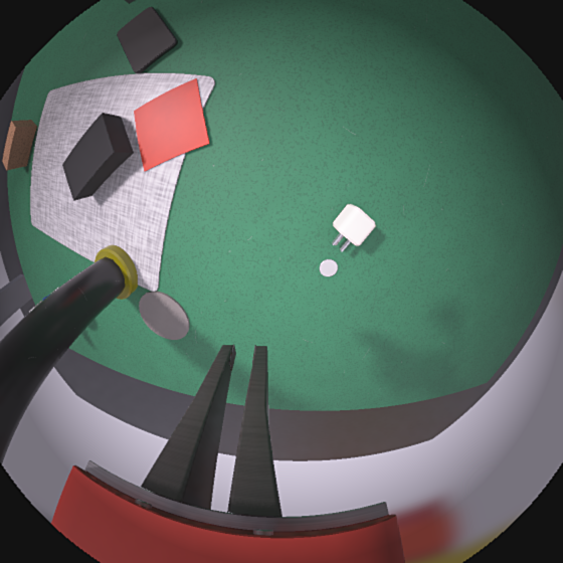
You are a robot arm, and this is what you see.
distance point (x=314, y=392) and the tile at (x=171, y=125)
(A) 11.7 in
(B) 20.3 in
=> B
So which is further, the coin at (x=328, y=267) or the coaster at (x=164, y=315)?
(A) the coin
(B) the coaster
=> B
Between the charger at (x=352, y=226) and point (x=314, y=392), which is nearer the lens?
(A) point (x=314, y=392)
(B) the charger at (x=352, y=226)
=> B
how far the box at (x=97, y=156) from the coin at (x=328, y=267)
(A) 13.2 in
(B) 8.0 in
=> A
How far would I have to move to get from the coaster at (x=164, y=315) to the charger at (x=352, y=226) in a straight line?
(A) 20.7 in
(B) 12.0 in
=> B
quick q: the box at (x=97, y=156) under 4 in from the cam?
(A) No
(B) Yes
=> A
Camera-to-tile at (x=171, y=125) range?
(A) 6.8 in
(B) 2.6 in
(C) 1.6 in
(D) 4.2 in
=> A
